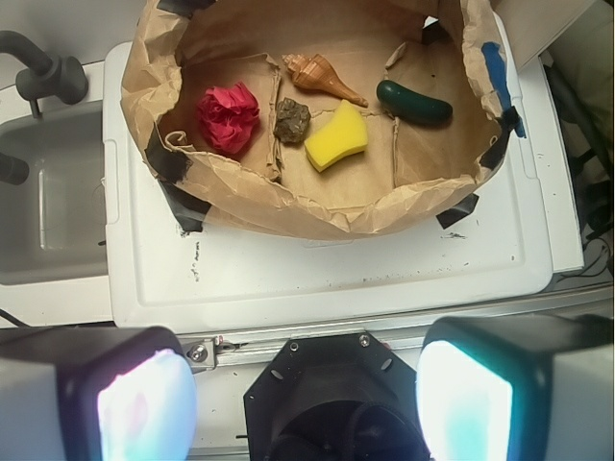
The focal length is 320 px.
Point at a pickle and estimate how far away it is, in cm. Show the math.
Location: (412, 104)
Edges: (406, 121), (418, 93)
Span in the image = √((418 - 406)² + (121 - 93)²) = 30 px
True span ≈ 2.5 cm
Depth = focal length · true span / span in the image = 320 · 2.5 / 30 = 26.7 cm
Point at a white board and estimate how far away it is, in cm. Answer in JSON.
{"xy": [317, 279], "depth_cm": 28.0}
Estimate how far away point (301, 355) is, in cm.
26.5
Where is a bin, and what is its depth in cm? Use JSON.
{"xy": [287, 206], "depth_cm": 16.0}
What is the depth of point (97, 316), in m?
0.29
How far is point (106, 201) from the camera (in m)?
0.29
